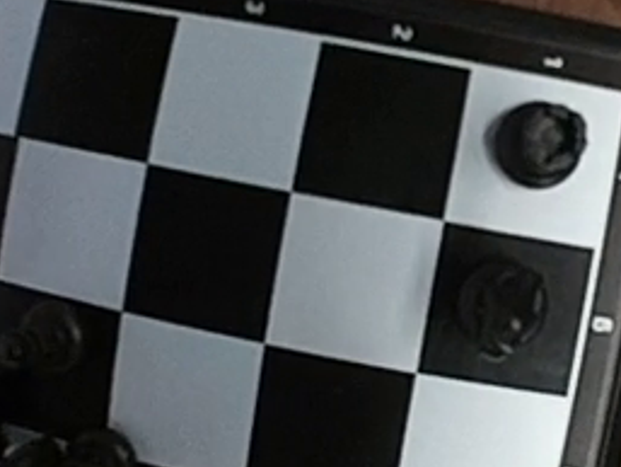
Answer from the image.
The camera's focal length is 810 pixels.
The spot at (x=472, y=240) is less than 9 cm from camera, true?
no
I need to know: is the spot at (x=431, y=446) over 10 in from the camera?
no
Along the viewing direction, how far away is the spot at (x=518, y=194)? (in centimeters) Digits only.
16.0
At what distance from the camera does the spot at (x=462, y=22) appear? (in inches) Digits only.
6.3
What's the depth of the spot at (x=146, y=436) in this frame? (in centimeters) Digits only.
17.1
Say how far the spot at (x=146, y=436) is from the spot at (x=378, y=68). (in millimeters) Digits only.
92
